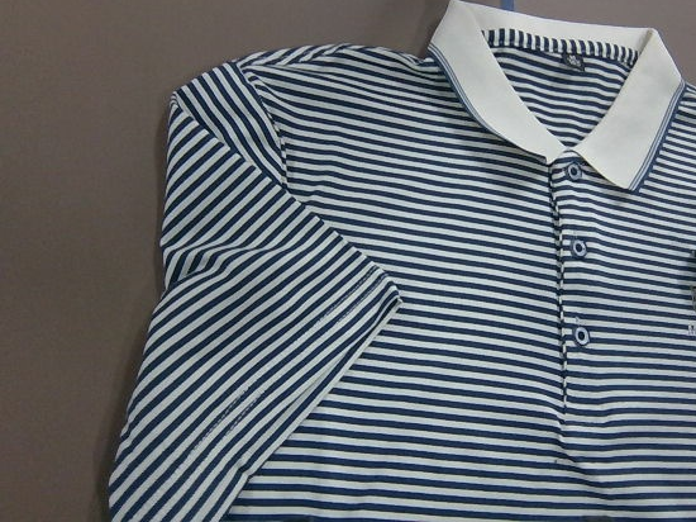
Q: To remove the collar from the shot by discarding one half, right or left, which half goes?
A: right
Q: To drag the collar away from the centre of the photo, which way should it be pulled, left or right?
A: right
